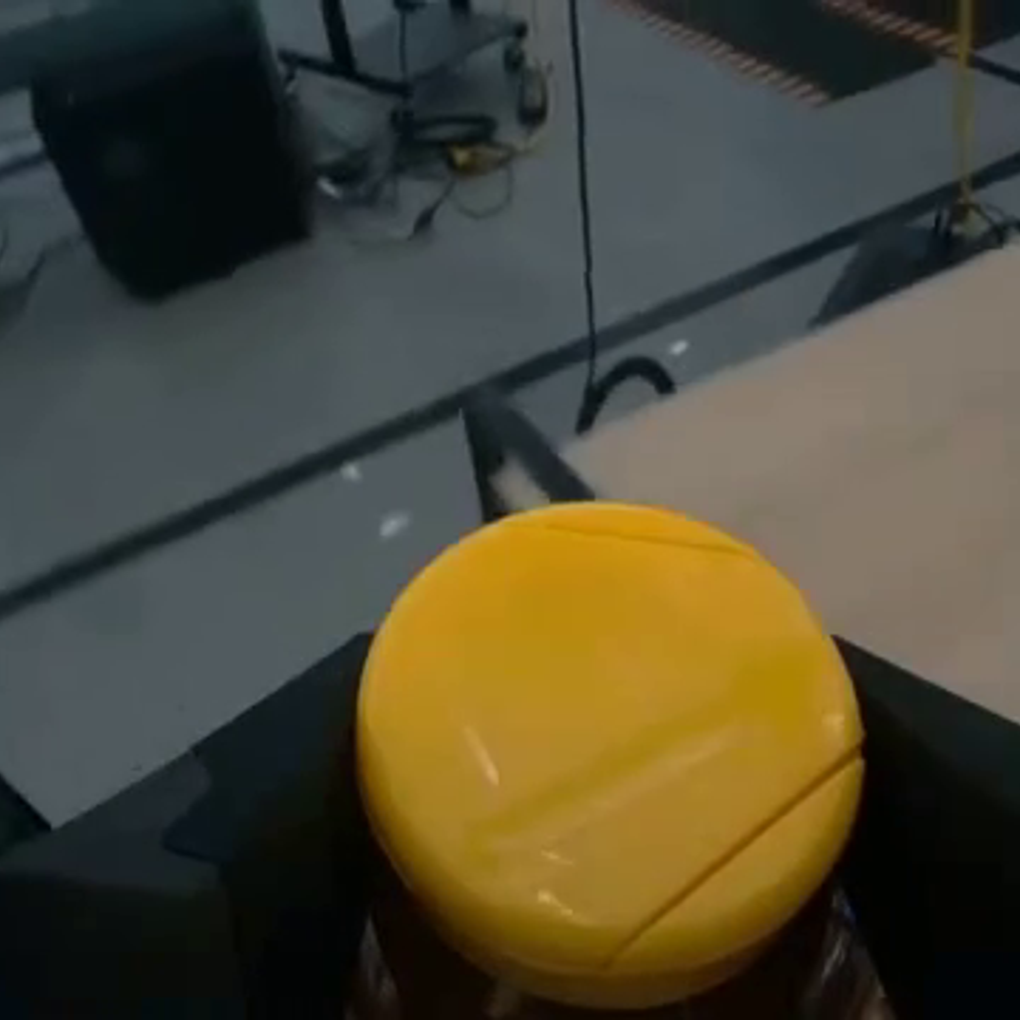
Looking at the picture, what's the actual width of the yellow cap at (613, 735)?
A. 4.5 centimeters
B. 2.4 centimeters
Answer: A
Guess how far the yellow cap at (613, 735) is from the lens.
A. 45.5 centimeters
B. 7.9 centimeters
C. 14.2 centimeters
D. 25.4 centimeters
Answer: B
